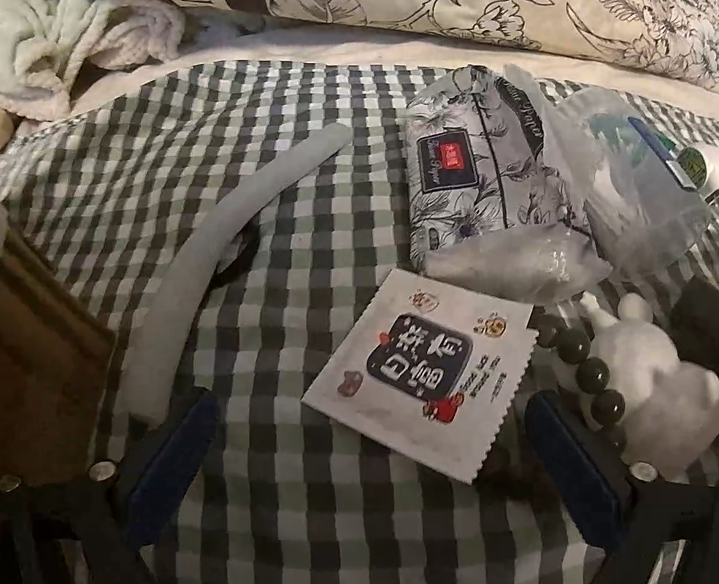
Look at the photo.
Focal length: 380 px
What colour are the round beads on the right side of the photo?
The round beads are black.
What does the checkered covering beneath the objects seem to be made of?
Woven fabric
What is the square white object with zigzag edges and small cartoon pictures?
It is a small sealed packet with printed Chinese characters.
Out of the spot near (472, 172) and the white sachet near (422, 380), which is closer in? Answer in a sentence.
Looking at the spot near (472, 172) and the white sachet near (422, 380), what sits nearer the lens is the white sachet.
